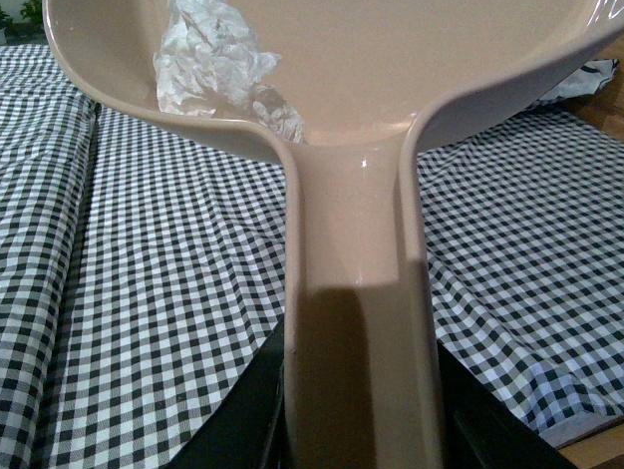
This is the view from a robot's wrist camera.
Where along the depth axis is the point at (x=397, y=115), counting from the camera? In mm, please. Roughly is fine. Answer in JSON.
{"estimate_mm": 156}
Where along the depth axis is the point at (x=192, y=381), counting from the camera? In mm, please. Roughly is fine. Answer in JSON.
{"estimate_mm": 414}
Where along the depth axis is the point at (x=269, y=436), counting from the camera? In mm, please. Roughly is fine. Answer in JSON.
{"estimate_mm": 65}
Where along the depth axis is the point at (x=342, y=175), counting from the camera? In mm, please. Roughly is fine. Answer in JSON.
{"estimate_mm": 102}
Where along the depth axis is the point at (x=256, y=125), counting from the camera? In mm, please. Roughly is fine. Answer in JSON.
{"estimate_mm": 92}
Where along the depth axis is the point at (x=326, y=53), counting from the camera? In mm, please. Roughly is fine. Answer in JSON.
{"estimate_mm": 165}
Need depth of the point at (x=349, y=92) from the camera. In mm, please. Roughly is fine. Answer in JSON.
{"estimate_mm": 161}
